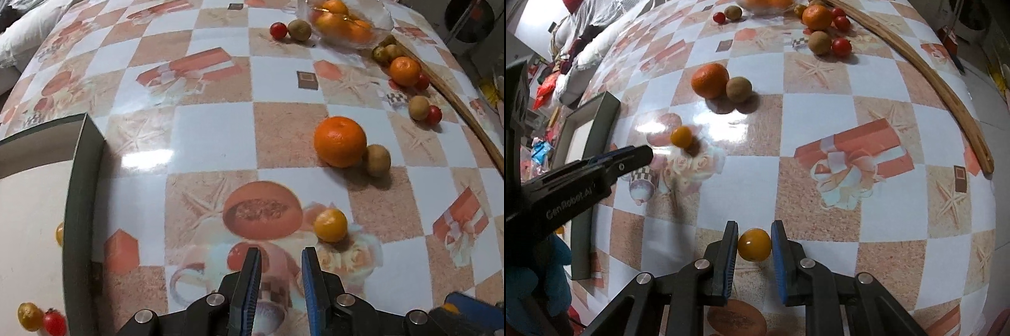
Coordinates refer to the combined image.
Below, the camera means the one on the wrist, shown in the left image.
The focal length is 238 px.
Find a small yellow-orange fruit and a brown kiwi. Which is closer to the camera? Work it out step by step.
Small yellow-orange fruit: at (330, 224), depth ~ 14.6 cm
Brown kiwi: at (376, 160), depth ~ 16.7 cm
Comparison: 14.6 < 16.7
Closer: small yellow-orange fruit
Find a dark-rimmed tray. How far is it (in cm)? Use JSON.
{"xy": [83, 169], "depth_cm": 12.3}
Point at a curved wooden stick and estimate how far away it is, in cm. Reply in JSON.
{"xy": [472, 126], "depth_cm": 23.7}
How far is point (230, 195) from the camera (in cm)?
15.8
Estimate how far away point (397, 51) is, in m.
0.23
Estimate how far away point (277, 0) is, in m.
0.27
